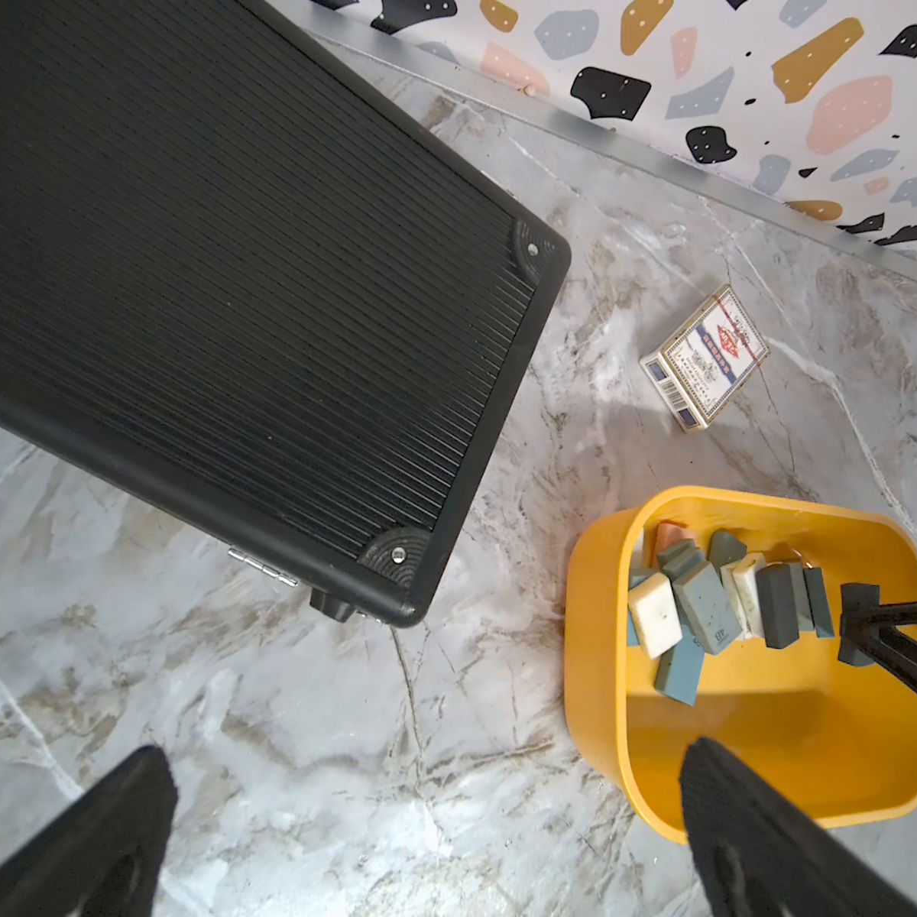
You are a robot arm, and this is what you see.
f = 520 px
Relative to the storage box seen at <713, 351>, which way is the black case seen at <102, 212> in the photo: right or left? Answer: left
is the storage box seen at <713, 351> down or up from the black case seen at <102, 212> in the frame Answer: down
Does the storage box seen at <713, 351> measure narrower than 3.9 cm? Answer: no
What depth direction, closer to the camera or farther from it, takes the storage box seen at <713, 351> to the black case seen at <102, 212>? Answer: closer
